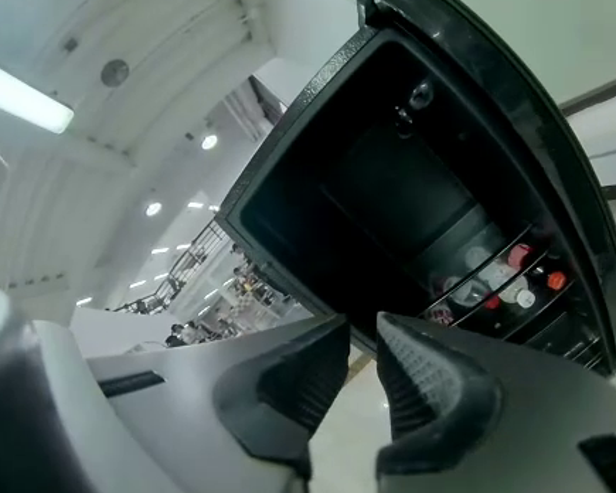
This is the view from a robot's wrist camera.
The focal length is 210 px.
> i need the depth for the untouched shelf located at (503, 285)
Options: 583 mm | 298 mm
298 mm
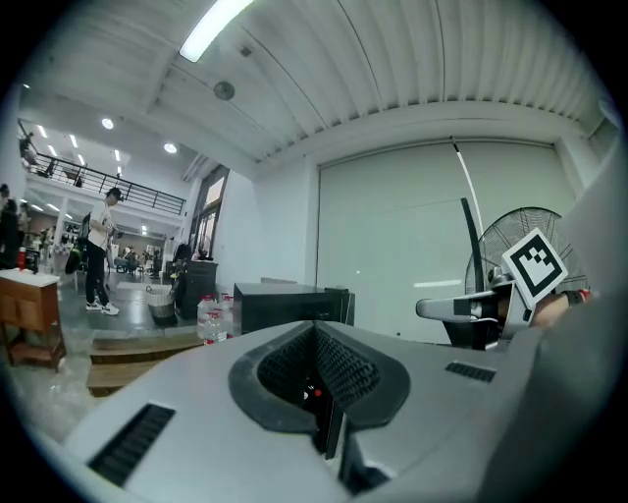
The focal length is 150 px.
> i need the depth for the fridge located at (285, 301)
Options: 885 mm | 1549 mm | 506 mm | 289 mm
506 mm
